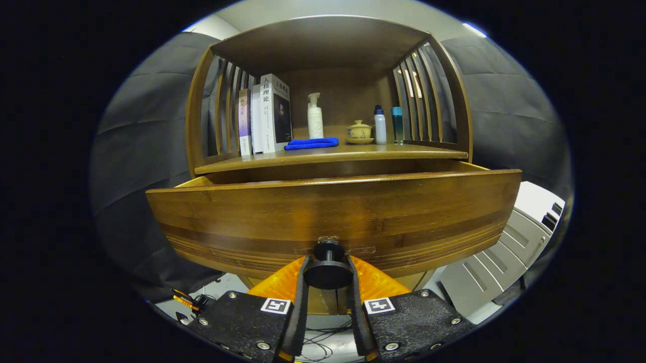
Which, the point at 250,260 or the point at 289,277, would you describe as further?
the point at 250,260

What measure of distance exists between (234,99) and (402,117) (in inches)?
19.77

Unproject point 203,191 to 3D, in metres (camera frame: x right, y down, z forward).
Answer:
(-0.111, 0.009, 0.125)

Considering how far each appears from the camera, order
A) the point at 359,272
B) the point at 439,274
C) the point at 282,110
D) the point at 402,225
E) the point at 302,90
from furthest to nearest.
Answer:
the point at 439,274 → the point at 302,90 → the point at 282,110 → the point at 402,225 → the point at 359,272

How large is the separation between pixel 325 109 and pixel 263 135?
0.262 metres

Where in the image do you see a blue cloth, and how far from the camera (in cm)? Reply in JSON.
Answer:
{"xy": [312, 144], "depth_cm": 41.1}

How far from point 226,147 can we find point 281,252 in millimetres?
359

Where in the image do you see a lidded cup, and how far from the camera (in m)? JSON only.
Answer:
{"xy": [359, 132], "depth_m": 0.436}

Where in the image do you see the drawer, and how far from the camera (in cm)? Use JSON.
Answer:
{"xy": [333, 214], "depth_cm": 12.2}

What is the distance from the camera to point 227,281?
0.783m

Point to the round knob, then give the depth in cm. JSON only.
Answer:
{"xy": [328, 272], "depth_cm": 9.6}

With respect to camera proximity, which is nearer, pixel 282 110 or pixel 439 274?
pixel 282 110

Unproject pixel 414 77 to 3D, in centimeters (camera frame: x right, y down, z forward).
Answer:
(26.2, -35.7, 33.3)

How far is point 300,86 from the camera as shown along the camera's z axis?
1.652ft

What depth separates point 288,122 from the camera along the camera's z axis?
500 mm

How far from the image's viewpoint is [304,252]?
0.439 feet

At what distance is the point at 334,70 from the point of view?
0.479 meters

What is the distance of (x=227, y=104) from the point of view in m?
0.338

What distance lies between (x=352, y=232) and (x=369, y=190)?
4.2cm

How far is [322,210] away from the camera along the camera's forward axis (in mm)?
122

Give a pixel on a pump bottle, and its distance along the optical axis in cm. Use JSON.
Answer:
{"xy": [315, 117], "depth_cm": 44.2}

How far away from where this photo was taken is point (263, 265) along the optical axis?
5.64 inches
